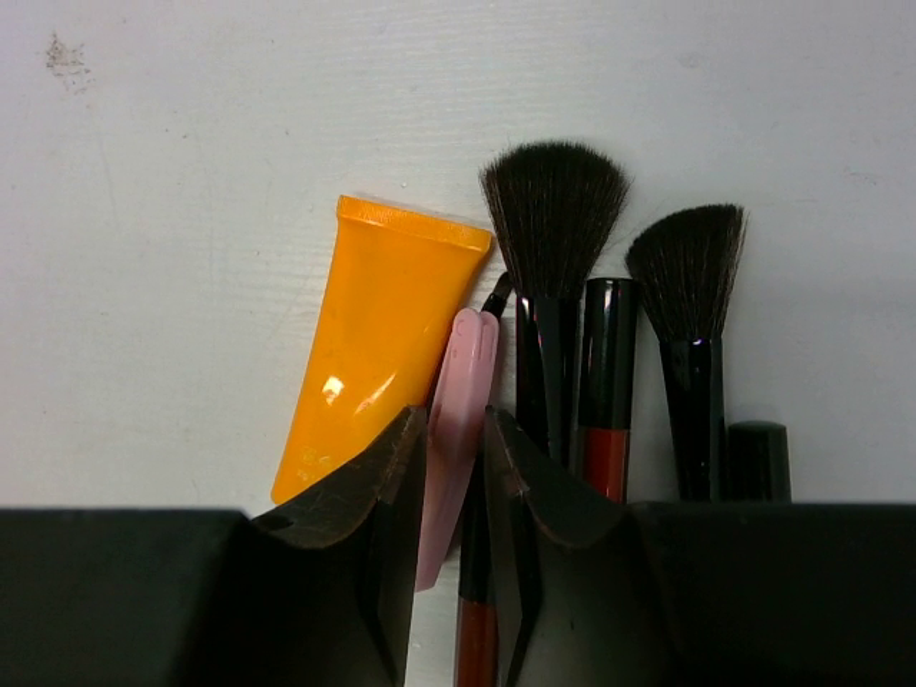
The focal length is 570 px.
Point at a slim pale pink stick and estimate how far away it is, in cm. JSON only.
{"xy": [465, 379], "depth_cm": 14.4}
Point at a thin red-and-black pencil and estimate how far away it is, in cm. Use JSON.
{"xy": [475, 637], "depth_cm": 14.9}
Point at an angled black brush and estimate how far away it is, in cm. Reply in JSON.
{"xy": [690, 272], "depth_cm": 13.7}
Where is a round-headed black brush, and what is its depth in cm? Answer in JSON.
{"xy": [554, 215], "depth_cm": 14.3}
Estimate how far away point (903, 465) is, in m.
0.14
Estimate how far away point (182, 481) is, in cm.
18.2
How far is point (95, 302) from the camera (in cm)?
18.9
